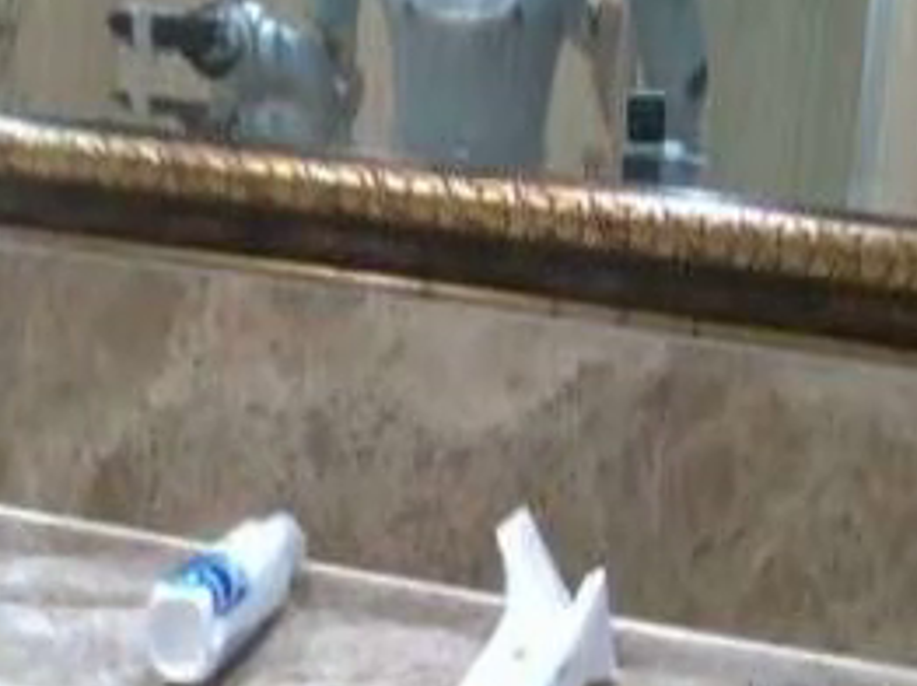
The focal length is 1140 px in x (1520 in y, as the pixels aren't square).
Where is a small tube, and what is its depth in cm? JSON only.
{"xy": [222, 596], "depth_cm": 51.6}
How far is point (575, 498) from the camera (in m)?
0.62
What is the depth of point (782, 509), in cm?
60.5
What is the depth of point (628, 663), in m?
0.58
